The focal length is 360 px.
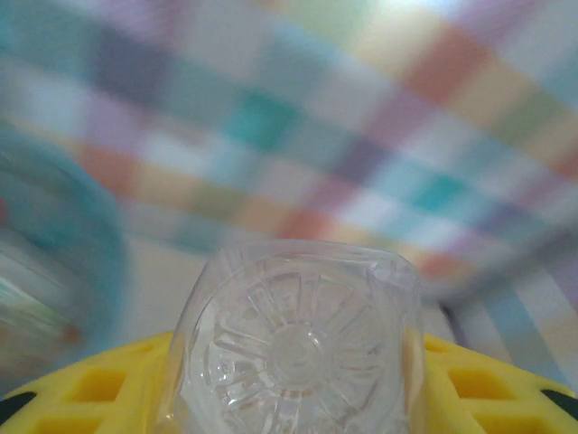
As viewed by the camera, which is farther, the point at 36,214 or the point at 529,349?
the point at 529,349

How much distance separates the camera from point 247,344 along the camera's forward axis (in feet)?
0.280

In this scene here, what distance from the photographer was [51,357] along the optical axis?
254mm

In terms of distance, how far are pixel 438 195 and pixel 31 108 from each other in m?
0.637

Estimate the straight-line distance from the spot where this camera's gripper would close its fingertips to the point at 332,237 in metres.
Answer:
0.618

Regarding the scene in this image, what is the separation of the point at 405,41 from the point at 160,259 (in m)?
0.505

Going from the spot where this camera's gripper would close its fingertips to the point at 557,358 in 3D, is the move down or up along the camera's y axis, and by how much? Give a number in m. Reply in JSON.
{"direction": "down", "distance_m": 0.265}

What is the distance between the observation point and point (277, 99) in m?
0.466

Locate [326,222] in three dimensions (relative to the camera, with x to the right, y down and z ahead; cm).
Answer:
(8.0, 0.9, 66.9)

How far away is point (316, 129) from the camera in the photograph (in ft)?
1.664

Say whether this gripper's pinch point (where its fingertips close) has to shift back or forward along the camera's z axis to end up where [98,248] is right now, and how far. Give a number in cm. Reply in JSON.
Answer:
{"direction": "forward", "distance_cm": 20.8}

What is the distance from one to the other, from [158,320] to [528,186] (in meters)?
0.689

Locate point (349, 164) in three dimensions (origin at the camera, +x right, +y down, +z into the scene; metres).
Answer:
(0.105, -0.086, 0.564)

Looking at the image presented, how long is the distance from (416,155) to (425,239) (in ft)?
0.804

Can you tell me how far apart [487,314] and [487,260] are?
6.68 inches

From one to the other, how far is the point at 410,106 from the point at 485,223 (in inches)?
14.48

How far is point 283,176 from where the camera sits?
571 mm

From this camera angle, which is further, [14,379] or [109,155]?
[109,155]

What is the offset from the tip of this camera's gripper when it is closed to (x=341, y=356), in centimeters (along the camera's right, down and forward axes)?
(1.3, -0.2, -0.9)

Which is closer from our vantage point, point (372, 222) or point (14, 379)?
point (14, 379)

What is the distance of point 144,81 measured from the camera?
43.1cm

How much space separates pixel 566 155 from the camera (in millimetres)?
591

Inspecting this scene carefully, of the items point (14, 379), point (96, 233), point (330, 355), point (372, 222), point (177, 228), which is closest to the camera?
point (330, 355)

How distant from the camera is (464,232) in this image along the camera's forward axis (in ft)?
2.412

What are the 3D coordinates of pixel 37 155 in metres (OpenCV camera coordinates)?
(-0.215, -0.055, 0.306)

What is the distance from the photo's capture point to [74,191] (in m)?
0.310

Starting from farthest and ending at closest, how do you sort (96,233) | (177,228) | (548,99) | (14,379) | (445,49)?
(177,228) → (548,99) → (445,49) → (96,233) → (14,379)
